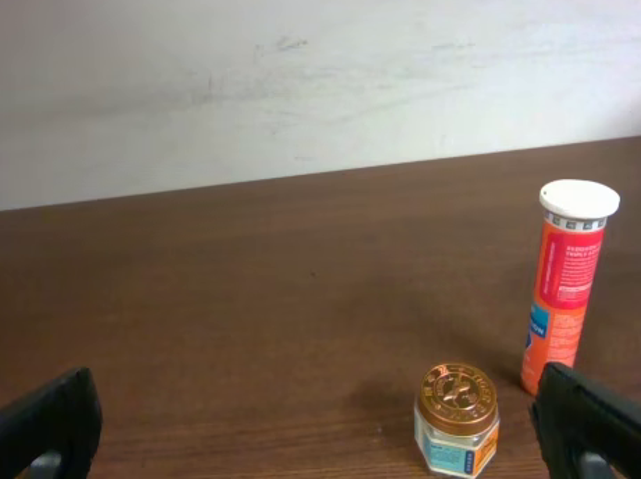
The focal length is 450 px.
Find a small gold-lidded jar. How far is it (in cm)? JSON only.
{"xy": [456, 422], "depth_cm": 21.5}
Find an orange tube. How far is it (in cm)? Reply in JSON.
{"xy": [569, 292], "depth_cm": 23.3}
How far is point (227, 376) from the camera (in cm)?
32.7
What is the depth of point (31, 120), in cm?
61.1
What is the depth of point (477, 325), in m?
0.339
